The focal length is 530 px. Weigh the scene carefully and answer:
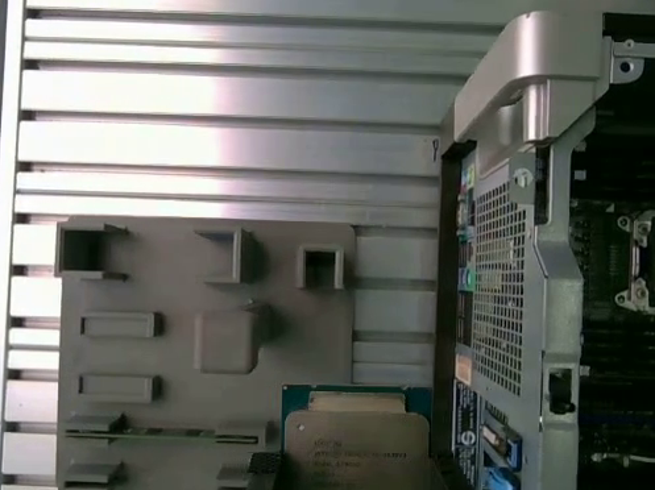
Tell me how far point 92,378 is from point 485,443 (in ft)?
0.929

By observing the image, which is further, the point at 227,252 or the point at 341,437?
the point at 227,252

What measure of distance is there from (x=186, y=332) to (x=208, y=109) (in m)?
0.170

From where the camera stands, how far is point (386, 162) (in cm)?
40.3

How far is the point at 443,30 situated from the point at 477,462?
32.6 centimetres

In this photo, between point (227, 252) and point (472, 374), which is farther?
point (227, 252)

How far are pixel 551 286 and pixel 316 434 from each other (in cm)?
13.1

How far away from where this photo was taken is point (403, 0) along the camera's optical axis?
412 mm

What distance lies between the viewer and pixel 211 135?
1.325ft

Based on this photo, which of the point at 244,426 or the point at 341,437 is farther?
the point at 244,426

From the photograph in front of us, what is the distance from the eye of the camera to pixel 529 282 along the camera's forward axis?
24.6 centimetres

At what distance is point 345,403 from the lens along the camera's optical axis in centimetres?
15.7

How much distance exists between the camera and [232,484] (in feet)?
1.173

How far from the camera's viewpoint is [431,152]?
40.4 centimetres

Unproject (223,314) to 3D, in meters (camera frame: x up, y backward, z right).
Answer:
(-0.033, -0.251, -0.050)

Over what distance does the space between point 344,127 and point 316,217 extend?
0.240 ft

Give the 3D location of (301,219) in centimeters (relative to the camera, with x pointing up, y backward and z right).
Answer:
(1.9, -40.0, -2.0)

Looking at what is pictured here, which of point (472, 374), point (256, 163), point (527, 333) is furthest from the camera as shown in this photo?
point (256, 163)

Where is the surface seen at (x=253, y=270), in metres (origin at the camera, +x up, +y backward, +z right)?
(-0.019, -0.390, -0.055)

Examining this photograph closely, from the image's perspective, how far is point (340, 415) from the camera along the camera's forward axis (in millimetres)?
151

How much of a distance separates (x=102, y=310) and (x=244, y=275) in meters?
0.114

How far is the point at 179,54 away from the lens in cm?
40.9

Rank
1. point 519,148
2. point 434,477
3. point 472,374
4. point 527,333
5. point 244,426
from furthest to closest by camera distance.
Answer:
point 244,426 → point 472,374 → point 519,148 → point 527,333 → point 434,477
